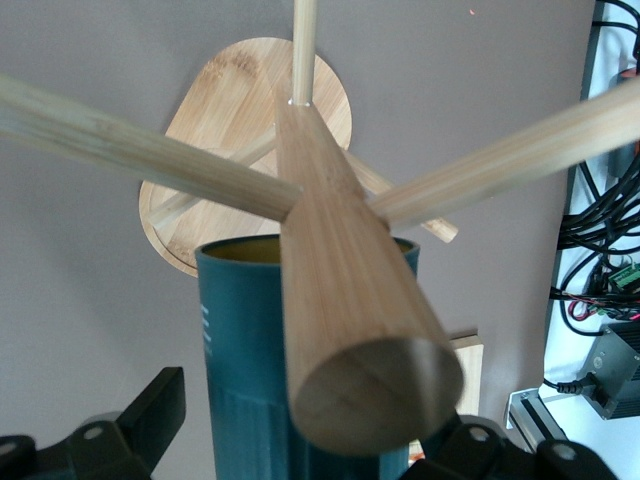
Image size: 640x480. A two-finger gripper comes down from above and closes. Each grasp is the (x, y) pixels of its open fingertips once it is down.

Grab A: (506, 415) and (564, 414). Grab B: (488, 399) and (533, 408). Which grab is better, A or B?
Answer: A

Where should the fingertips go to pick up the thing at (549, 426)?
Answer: [[509, 435], [557, 402]]

